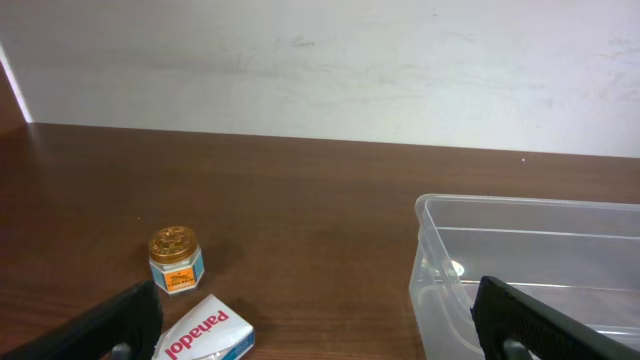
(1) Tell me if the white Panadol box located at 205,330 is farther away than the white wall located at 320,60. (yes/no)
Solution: no
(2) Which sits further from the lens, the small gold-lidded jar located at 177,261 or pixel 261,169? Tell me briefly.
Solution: Pixel 261,169.
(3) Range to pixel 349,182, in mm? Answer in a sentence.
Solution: That's 492 mm.
